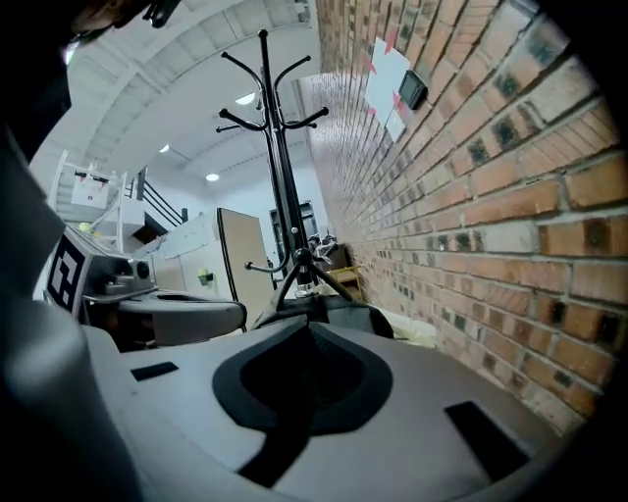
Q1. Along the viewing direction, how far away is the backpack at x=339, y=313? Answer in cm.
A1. 21.3 centimeters

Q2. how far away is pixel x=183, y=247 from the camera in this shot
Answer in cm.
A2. 160.5 centimeters

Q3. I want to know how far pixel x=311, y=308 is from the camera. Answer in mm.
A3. 221 millimeters

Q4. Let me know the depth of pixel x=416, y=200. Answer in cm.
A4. 43.8 centimeters

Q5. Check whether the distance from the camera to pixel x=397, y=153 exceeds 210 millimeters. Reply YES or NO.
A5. YES

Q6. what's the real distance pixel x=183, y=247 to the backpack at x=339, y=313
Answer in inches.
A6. 88.6 inches

